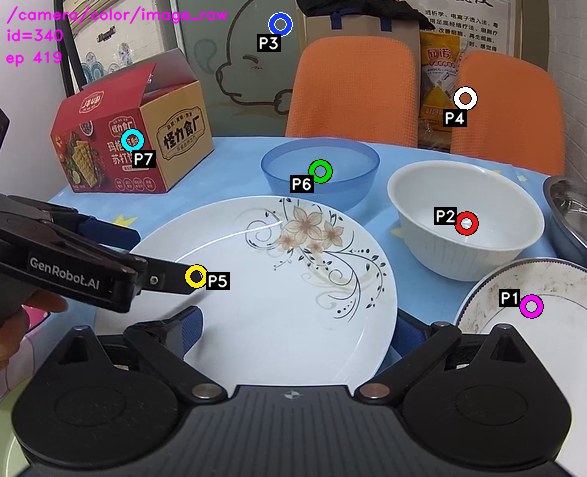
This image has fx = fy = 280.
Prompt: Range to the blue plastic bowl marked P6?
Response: 29.4 centimeters or so.

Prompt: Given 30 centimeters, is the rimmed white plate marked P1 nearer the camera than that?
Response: Yep

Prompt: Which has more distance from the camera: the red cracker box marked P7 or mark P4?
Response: That's mark P4.

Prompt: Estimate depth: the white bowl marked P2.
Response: It's about 20.4 centimeters away.

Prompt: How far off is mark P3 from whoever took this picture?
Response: Maybe 105.7 centimeters.

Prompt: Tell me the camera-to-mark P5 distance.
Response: 17.1 centimeters.

